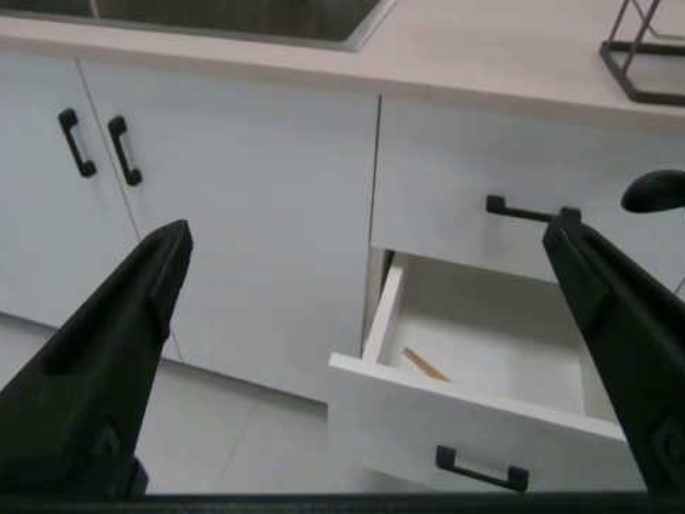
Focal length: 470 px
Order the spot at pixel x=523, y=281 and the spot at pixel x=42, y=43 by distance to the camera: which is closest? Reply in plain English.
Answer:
The spot at pixel x=42, y=43 is the nearer one.
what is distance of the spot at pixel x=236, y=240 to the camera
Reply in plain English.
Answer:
About 69.6 cm from the camera.
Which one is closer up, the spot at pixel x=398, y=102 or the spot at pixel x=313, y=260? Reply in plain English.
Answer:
Looks like the spot at pixel x=398, y=102.
